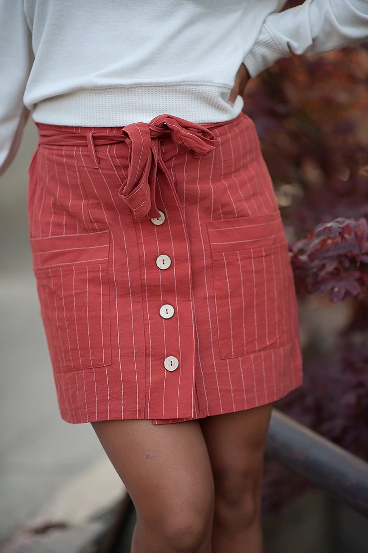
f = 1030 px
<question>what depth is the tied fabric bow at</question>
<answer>4.8 ft</answer>
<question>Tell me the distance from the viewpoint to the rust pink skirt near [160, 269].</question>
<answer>4.9 ft</answer>
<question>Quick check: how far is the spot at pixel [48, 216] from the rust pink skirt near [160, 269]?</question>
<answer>0.6 ft</answer>
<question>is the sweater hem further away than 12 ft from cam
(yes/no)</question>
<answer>no</answer>
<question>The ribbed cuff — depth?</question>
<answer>5.3 ft</answer>
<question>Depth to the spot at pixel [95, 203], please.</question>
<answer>4.9 ft</answer>
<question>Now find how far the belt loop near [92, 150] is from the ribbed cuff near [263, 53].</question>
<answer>1.1 ft</answer>
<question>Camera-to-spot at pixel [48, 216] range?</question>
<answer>5.0 ft</answer>
